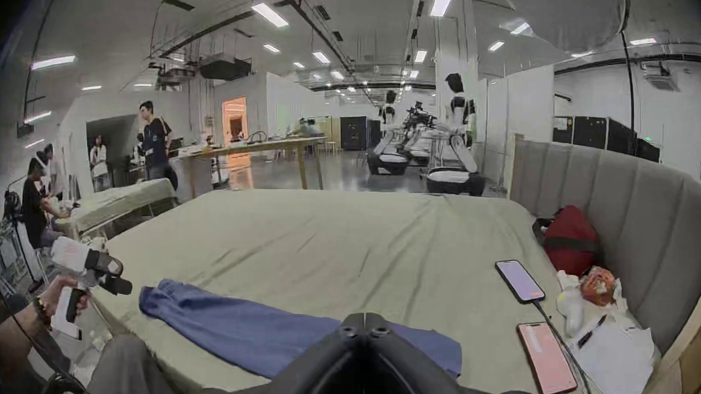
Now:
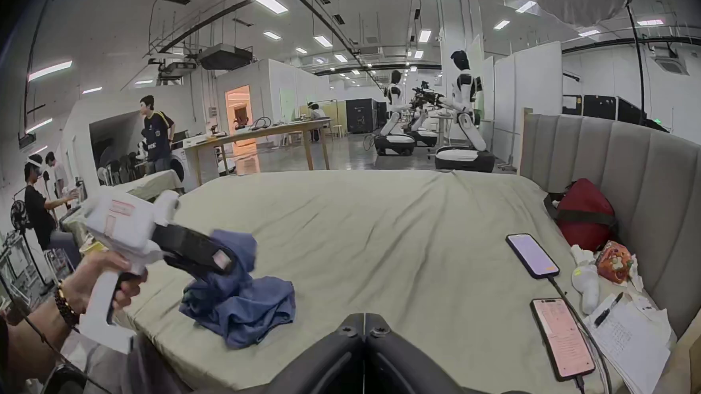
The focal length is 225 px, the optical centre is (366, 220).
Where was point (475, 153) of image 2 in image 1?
[466, 174]
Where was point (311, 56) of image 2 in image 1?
[308, 72]
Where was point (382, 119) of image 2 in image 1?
[376, 137]
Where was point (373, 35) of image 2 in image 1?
[370, 53]
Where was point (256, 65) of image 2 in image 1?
[254, 77]
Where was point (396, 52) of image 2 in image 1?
[391, 71]
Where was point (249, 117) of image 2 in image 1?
[244, 129]
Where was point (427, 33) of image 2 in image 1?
[423, 53]
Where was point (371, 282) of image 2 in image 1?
[368, 306]
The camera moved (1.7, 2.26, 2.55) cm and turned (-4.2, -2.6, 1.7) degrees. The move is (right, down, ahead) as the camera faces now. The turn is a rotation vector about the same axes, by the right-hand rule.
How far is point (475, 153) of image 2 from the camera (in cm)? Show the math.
Match in image 1: (466, 174)
Lens distortion: too large to triangulate
Depth by eye ≈ 229.2 cm
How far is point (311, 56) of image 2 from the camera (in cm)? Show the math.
Match in image 1: (308, 72)
Lens distortion: too large to triangulate
Depth by eye ≈ 693.0 cm
